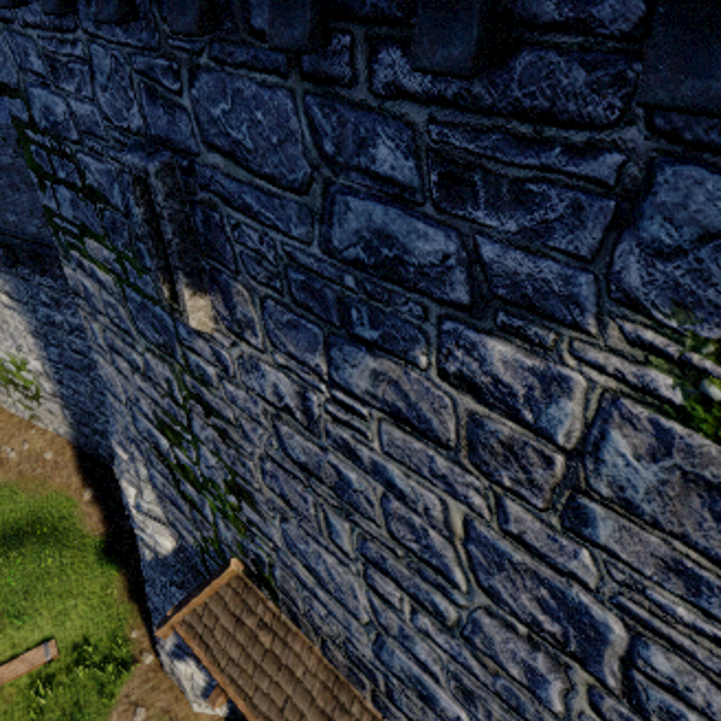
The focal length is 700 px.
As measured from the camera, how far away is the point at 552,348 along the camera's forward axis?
153 inches

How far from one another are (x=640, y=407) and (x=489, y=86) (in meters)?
1.68

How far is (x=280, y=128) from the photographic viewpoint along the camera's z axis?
4.35m

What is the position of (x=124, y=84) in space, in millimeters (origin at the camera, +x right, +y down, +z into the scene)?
(-1978, -2318, 5394)

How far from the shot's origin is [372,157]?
13.0ft

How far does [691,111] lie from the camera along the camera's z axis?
2.55m

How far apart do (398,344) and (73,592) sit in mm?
14050

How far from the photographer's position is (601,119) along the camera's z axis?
117 inches

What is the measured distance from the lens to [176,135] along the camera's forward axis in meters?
5.25

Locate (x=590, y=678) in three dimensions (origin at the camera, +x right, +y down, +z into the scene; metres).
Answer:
(1.39, 1.96, 5.38)

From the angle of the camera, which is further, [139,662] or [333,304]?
[139,662]

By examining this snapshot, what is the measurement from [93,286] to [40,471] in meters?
11.8

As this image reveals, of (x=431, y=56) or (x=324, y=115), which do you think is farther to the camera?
(x=324, y=115)

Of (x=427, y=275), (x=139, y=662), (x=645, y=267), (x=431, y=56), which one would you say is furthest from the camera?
(x=139, y=662)

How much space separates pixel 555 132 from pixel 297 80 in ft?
5.28

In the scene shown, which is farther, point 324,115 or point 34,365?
point 34,365

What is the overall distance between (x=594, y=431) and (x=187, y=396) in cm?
521

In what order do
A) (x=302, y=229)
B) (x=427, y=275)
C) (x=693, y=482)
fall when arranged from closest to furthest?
(x=693, y=482) < (x=427, y=275) < (x=302, y=229)

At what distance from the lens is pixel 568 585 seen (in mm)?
4974

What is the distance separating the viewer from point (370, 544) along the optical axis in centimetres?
671

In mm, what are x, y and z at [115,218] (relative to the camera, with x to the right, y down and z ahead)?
(-2594, -1491, 6997)

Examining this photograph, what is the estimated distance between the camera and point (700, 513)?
389cm

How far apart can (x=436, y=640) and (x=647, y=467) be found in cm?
347
